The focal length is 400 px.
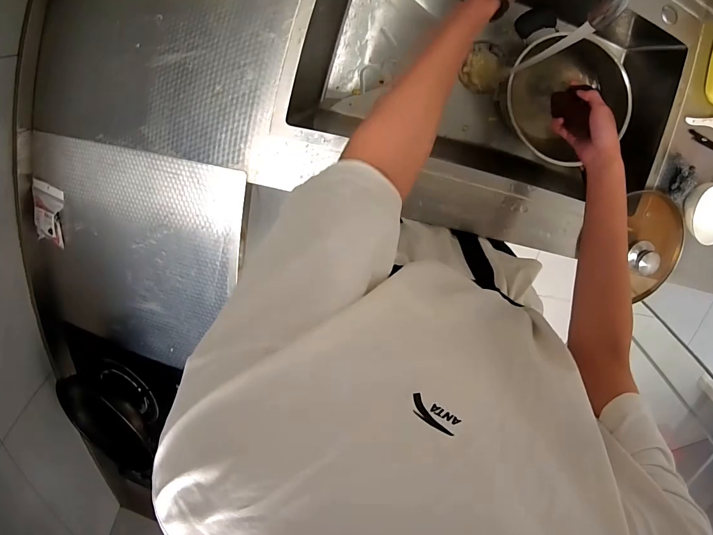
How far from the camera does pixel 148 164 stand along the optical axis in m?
0.62

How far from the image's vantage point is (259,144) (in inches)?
23.29

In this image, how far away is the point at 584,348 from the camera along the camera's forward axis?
0.39 m

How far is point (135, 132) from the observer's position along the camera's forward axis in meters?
0.59

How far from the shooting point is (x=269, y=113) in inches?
22.44

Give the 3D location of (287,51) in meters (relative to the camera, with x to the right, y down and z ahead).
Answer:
(-0.117, -0.317, 0.524)

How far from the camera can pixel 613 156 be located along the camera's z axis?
16.54 inches

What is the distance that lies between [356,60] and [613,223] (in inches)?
21.52

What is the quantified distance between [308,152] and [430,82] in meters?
0.29

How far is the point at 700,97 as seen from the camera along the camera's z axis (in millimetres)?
456

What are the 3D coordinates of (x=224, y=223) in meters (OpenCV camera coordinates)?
(-0.232, -0.073, 0.657)

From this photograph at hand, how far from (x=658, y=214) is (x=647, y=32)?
1.194 feet

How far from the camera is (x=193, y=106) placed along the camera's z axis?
1.868 feet

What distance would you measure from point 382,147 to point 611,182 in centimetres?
30.6

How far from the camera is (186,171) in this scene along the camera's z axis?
62.0cm

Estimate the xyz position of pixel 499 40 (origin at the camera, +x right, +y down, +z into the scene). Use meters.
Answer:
(0.270, -0.461, 0.661)

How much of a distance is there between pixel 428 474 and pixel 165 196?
63.0 centimetres
